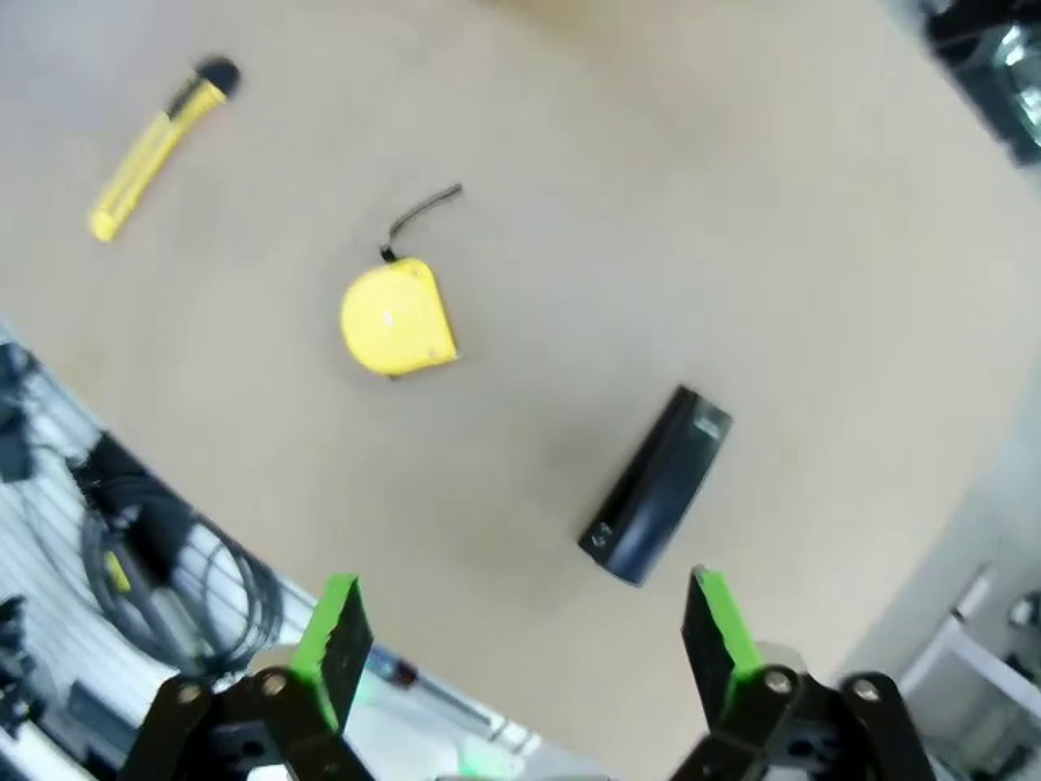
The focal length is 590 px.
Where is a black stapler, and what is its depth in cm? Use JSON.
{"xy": [654, 482], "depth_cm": 32.2}
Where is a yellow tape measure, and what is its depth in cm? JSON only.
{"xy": [394, 318], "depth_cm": 31.9}
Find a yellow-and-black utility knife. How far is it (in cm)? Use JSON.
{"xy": [156, 147], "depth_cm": 30.7}
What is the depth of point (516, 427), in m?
0.35
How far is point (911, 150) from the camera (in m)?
0.33
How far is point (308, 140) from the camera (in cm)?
32.1
